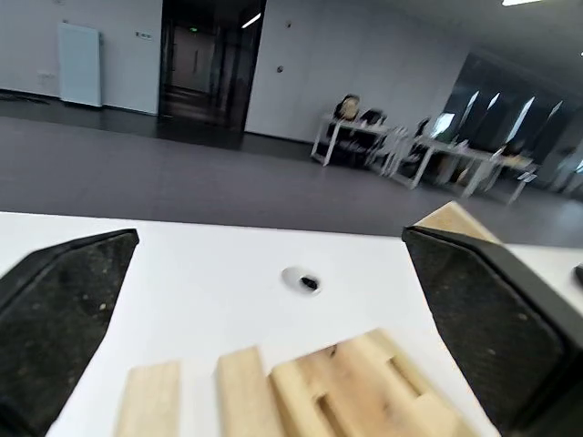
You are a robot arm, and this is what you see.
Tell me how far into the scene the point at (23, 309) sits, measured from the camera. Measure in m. 0.057 meters
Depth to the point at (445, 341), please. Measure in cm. 8.0 centimeters
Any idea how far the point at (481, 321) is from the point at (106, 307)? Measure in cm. 10.3 centimeters
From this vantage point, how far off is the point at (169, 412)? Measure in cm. 20.2 centimeters
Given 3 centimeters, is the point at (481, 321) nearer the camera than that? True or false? false
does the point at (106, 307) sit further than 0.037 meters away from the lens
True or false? true
